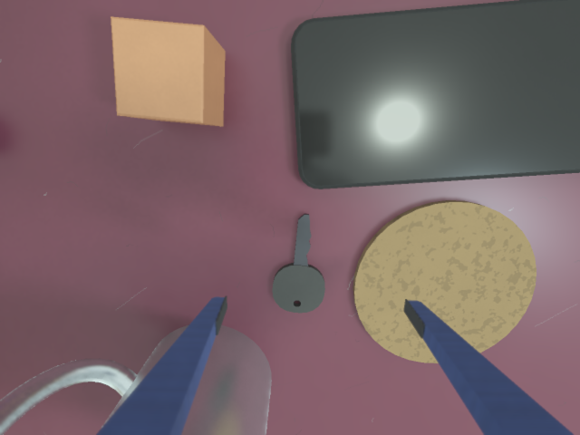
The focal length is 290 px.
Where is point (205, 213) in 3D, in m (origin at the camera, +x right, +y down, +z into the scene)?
(-0.042, -0.002, 0.146)

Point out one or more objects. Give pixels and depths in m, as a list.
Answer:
- block (168, 72): 0.101 m
- phone (438, 94): 0.122 m
- key (299, 276): 0.150 m
- coaster (446, 275): 0.147 m

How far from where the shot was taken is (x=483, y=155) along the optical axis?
0.128m

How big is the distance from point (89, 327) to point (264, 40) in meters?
0.176

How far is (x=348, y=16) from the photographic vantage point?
0.116 m

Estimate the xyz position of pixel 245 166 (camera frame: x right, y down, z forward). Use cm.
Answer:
(-2.1, -2.4, 14.0)

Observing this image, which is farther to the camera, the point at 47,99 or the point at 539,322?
the point at 539,322

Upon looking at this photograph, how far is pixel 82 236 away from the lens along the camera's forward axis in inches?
5.94

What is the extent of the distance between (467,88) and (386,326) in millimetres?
119

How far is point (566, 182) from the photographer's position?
13.8cm

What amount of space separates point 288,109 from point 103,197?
0.100 m

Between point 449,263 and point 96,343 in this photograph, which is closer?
point 449,263

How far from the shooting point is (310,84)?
0.400 feet

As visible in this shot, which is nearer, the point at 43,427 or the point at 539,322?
the point at 539,322

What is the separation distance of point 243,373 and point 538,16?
195 mm

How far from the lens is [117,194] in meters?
0.145

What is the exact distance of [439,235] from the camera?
0.142 metres

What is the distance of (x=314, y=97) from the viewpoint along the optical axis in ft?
0.404
